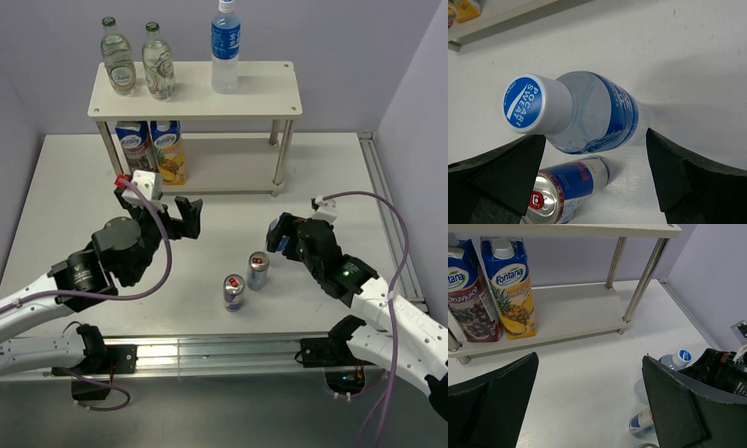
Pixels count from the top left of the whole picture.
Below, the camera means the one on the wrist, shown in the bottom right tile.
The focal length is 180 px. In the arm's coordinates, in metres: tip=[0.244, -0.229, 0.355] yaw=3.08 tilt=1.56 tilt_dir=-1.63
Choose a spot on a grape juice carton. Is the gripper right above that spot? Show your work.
Grape juice carton: at (466, 298)
Going straight down, the gripper lands at: (560, 437)
Gap right in the picture ≈ -0.203 m
Gap up in the picture ≈ 0.172 m
Picture right, in the arm's axes = (cos(yaw), sin(yaw)) = (cos(3.08), sin(3.08)) = (-0.998, 0.062)
Picture up, in the arm's axes = (-sin(yaw), cos(yaw)) = (-0.062, -0.998)
Move = gap right * picture right + gap up * picture up = -0.203 * (-0.998, 0.062) + 0.172 * (-0.062, -0.998) = (0.192, -0.184) m
Goal = tip + move = (0.244, -0.229) + (0.192, -0.184) = (0.436, -0.413) m
Distance to move = sqrt(0.192^2 + (-0.184)^2) = 0.266 m
Lined up (within 0.02 m)? 0.266 >= 0.02, so no
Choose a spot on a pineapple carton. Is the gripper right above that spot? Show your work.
Pineapple carton: at (511, 289)
Going straight down, the gripper lands at: (560, 437)
Gap right in the picture ≈ -0.135 m
Gap up in the picture ≈ 0.201 m
Picture right, in the arm's axes = (cos(yaw), sin(yaw)) = (cos(3.08), sin(3.08)) = (-0.998, 0.062)
Picture up, in the arm's axes = (-sin(yaw), cos(yaw)) = (-0.062, -0.998)
Move = gap right * picture right + gap up * picture up = -0.135 * (-0.998, 0.062) + 0.201 * (-0.062, -0.998) = (0.122, -0.209) m
Goal = tip + move = (0.244, -0.229) + (0.122, -0.209) = (0.366, -0.438) m
Distance to move = sqrt(0.122^2 + (-0.209)^2) = 0.242 m
Lined up (within 0.02 m)? 0.242 >= 0.02, so no
